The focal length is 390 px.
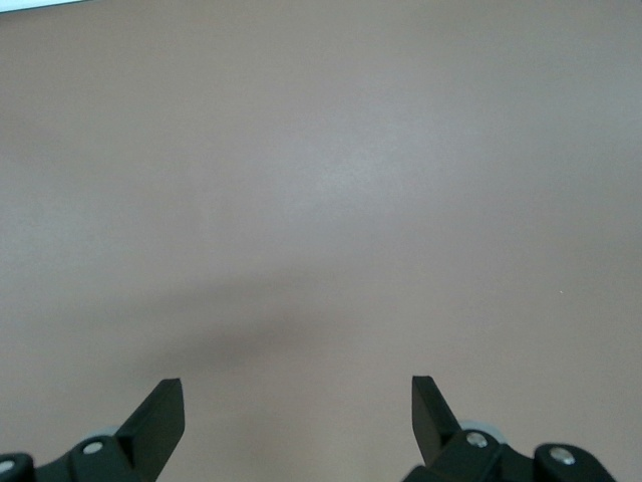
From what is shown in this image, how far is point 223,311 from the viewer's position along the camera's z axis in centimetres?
62.5

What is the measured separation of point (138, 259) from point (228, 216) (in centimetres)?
15.9

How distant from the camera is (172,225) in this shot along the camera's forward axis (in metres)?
0.62

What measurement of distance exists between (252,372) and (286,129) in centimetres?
39.4

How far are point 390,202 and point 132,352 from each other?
0.48 metres

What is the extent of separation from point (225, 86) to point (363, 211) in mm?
300

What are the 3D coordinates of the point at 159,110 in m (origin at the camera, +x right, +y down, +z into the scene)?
(-0.265, -0.213, 0.625)

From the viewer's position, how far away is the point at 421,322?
624 mm

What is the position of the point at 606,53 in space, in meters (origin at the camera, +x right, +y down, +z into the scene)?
(0.461, -0.308, 0.627)

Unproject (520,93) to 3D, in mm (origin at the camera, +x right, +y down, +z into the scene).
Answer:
(317, -240, 622)

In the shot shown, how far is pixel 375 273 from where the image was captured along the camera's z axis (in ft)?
2.05

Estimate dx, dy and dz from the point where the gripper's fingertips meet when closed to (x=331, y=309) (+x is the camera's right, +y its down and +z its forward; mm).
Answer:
(24, 48, 463)

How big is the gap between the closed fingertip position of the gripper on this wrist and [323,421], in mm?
516

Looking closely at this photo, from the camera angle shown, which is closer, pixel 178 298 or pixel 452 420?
pixel 452 420

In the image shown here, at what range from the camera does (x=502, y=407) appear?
24.39 inches

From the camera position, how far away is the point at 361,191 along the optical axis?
622 mm

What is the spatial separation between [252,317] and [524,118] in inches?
21.38

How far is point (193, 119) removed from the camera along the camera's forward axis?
62.3 centimetres

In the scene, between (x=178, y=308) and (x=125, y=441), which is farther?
(x=178, y=308)

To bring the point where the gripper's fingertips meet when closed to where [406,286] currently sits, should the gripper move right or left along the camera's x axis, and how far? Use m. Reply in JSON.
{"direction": "right", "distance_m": 0.144}

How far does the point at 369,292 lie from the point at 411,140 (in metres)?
0.25

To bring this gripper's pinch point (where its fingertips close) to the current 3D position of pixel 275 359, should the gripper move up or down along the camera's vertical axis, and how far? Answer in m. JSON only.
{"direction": "down", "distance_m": 0.130}

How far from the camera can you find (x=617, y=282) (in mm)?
627

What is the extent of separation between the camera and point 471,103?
0.62 meters

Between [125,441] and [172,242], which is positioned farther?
[172,242]
